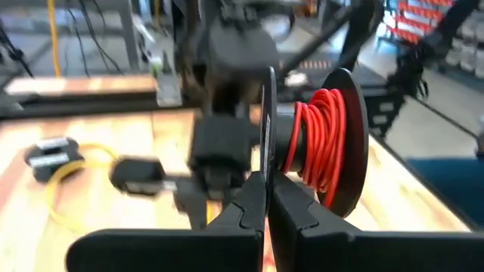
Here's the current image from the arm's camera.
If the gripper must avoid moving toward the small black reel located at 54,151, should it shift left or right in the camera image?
right
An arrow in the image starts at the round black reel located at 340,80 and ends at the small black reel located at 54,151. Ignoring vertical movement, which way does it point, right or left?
left
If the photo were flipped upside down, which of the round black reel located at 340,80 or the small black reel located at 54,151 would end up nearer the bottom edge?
the round black reel
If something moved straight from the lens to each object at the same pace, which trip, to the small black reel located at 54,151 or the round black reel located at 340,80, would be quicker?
the round black reel
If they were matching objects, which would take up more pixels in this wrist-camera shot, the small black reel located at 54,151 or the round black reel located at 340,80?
the round black reel
